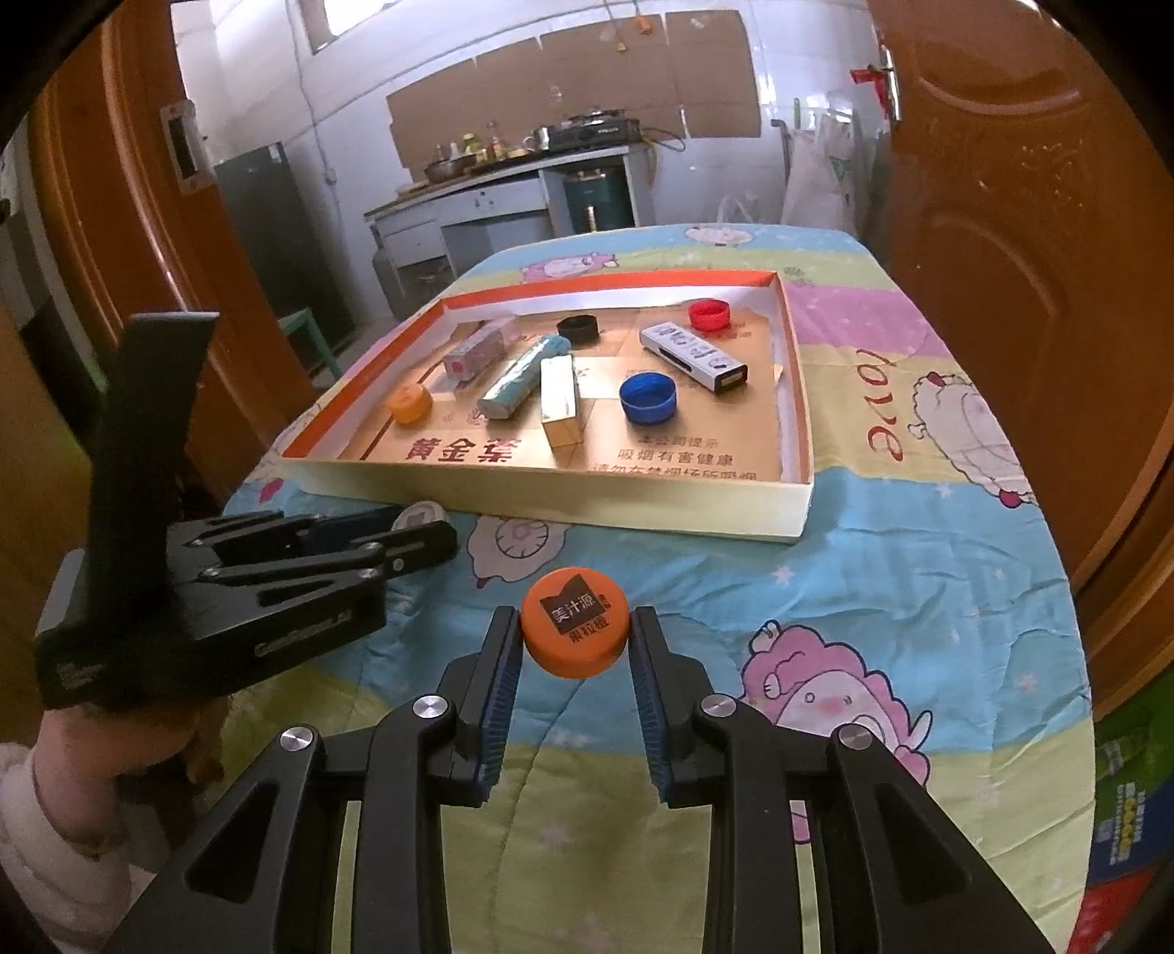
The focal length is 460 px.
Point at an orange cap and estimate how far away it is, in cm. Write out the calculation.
Position in the image: (574, 632)
Edges: (575, 566), (575, 679)
Apparent size = 679 − 566 = 113 px
Real size ≈ 3.1 cm
Depth = focal length × real size ÷ apparent size = 460 × 3.1 ÷ 113 = 12.6 cm
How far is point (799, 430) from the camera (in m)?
0.182
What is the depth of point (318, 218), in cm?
209.4
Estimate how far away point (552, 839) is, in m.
0.112
